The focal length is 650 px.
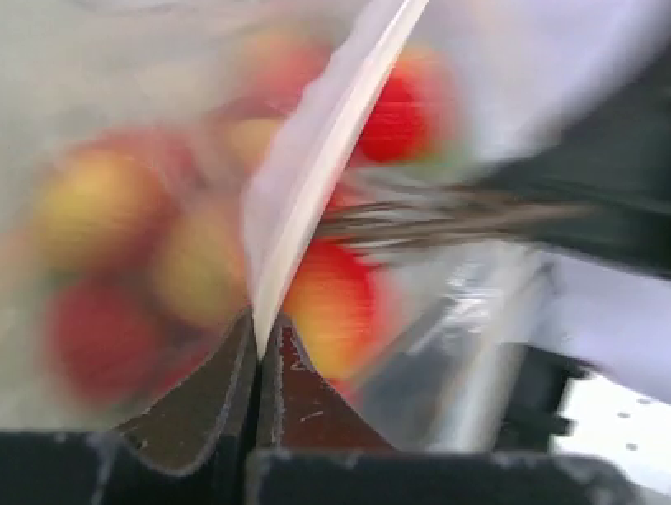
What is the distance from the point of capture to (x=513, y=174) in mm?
225

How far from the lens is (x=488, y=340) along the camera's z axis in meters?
0.68

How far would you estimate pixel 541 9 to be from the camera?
65.9 cm

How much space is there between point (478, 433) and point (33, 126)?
374 mm

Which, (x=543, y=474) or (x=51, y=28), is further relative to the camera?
(x=51, y=28)

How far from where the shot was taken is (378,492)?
0.106ft

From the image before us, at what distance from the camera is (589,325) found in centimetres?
79.3

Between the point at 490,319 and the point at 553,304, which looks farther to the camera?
the point at 553,304

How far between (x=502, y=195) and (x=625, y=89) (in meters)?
0.05

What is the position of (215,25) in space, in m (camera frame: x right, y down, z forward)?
(-0.091, -0.170, 0.478)

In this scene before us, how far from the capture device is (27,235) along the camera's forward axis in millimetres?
369

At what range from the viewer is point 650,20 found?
605 mm

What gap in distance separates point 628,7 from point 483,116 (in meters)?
0.17

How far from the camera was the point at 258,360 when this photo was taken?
0.364 ft

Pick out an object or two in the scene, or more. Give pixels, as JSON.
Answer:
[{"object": "zipper", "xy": [338, 122]}]

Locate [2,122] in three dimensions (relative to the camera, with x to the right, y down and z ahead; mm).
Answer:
(-195, -76, 365)

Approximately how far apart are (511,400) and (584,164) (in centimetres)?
30.1

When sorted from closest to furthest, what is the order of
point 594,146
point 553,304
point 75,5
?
point 594,146, point 75,5, point 553,304
